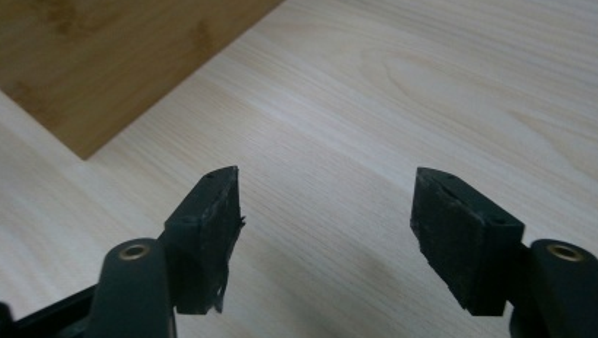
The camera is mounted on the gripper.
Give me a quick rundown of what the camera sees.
Two black gripper fingers come in from the lower left and lower right over a pale wood-grain surface. A darker tan, wooden-looking flat piece sticks in at the top left corner. Nothing else is on the visible surface.
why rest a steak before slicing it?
Resting helps the meat hold on to more of its juices when you cut it.
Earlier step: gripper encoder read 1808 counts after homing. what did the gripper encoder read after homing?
It read 1808 counts.
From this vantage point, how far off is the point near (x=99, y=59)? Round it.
5 in.
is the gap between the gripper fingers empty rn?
Yes, there's nothing held between the fingers.
